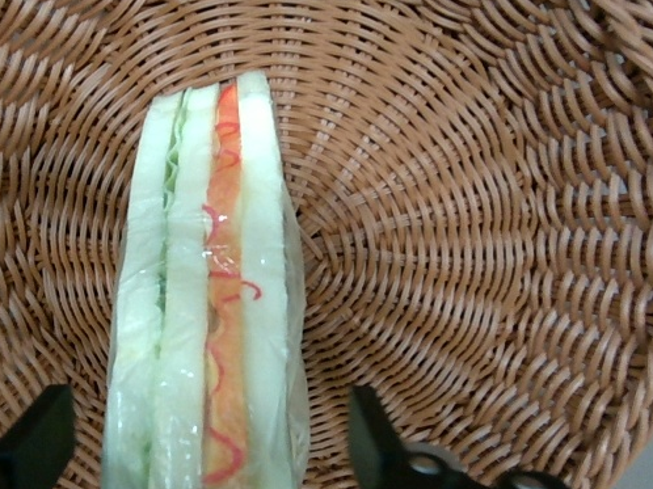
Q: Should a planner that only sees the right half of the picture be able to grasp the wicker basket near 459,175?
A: yes
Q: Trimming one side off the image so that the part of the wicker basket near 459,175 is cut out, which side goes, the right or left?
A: right
